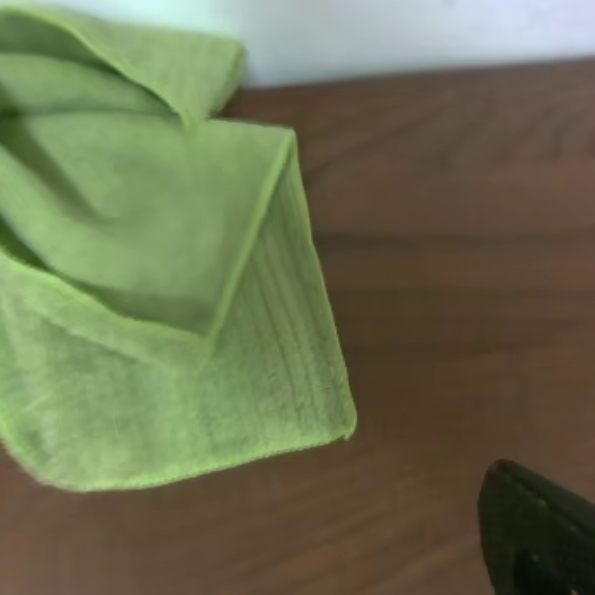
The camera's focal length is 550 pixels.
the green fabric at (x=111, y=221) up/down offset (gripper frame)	up 5 mm
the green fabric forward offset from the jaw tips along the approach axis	158 mm
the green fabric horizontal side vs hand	left
